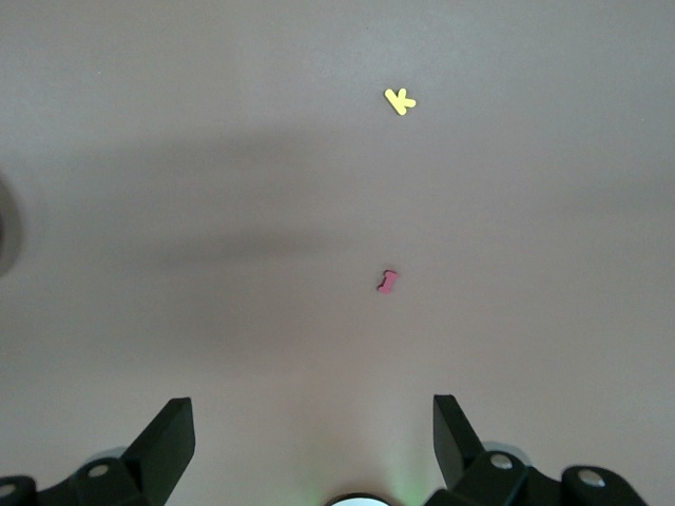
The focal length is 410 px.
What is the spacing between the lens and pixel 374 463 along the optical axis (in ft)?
2.184

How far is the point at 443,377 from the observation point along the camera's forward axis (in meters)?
0.608

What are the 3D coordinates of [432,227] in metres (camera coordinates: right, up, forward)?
(0.119, 0.035, 0.523)

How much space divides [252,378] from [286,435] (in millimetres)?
119

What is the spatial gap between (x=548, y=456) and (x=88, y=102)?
841mm

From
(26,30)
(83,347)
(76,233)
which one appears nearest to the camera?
(26,30)

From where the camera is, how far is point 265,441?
0.639 m

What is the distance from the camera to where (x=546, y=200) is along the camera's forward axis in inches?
20.28

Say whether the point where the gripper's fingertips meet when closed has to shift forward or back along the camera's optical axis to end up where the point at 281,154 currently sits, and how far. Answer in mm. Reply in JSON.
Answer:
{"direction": "forward", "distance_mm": 319}

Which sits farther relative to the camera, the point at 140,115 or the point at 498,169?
the point at 498,169

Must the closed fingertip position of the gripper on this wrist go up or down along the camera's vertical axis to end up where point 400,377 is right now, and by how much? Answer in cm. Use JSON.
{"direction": "down", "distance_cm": 12.3}

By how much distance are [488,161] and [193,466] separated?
63.7 centimetres

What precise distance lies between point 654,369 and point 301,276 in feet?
1.831

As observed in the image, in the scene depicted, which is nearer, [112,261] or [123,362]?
[112,261]

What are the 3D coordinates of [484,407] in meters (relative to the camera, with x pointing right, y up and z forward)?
(0.225, -0.238, 0.632)

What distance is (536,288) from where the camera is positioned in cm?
56.0

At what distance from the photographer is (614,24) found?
1.460 ft

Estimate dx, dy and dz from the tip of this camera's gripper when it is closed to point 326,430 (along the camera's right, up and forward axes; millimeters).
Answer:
(-10, -216, 473)

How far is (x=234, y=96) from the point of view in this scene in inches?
18.01

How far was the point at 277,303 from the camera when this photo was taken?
0.553 metres

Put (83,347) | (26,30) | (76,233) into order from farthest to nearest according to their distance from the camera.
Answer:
(83,347) > (76,233) > (26,30)

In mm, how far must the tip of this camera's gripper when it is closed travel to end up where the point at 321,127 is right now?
373

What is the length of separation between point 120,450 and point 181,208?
16.44 inches

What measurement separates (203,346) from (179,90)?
1.101 ft

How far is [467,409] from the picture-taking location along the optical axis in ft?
2.076

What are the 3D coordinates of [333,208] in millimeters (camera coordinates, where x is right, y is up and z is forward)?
(-8, 58, 509)
